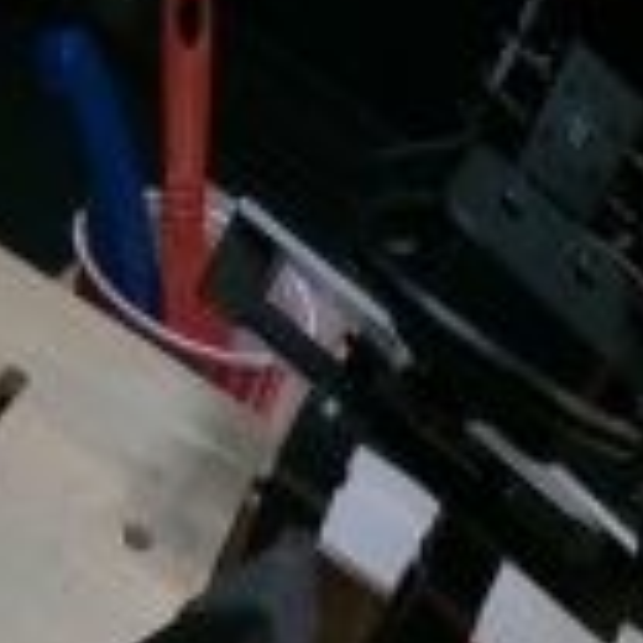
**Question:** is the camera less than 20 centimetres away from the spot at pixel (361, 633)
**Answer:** no

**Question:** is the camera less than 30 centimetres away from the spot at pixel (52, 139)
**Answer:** no

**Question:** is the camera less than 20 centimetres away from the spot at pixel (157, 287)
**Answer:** no

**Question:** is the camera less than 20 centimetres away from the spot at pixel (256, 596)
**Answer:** yes

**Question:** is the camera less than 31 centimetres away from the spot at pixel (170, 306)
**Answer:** no

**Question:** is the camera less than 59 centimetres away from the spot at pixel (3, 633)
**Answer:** yes

